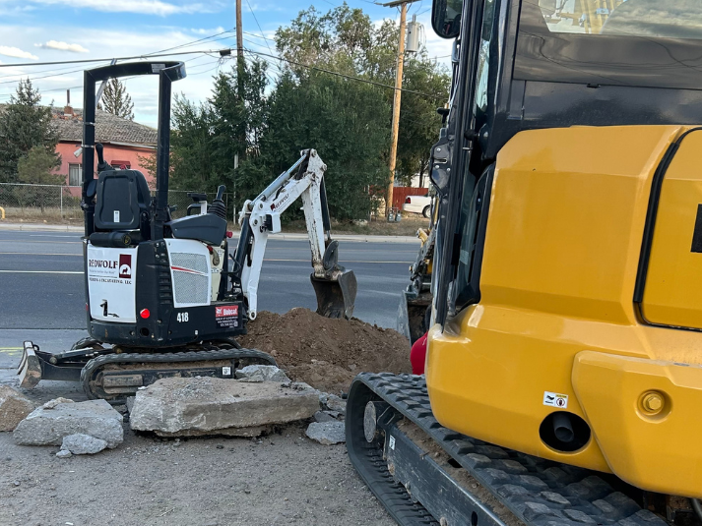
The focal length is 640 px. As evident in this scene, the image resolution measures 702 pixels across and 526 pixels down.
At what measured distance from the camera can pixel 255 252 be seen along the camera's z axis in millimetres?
6345

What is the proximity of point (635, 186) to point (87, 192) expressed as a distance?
179 inches

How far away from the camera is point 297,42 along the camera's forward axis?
1602 inches

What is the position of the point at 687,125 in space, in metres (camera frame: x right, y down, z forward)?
(1.19, -0.49, 2.24)

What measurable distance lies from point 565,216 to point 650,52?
0.78 m

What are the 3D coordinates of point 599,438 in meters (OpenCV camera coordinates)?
(0.82, 0.58, 2.12)

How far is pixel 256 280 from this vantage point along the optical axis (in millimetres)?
6408

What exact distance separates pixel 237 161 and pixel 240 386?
2114cm

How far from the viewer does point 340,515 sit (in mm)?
3656

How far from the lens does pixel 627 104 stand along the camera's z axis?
7.94 ft

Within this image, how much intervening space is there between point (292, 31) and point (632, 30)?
1630 inches

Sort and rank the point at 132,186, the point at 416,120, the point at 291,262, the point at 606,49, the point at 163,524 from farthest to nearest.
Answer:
the point at 416,120 > the point at 291,262 > the point at 132,186 > the point at 163,524 > the point at 606,49

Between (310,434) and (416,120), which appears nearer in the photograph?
(310,434)

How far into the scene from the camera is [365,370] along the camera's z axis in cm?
642

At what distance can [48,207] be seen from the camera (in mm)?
25980

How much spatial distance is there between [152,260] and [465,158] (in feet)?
11.2

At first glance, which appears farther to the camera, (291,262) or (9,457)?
(291,262)

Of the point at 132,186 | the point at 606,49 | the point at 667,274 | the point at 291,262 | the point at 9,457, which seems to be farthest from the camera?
the point at 291,262

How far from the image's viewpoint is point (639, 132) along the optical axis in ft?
7.03

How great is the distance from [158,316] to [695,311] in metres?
4.32

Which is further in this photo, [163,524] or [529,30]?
[163,524]

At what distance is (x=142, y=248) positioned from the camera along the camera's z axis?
5287 mm

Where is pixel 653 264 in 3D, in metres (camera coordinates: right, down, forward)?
(0.98, 0.01, 2.07)
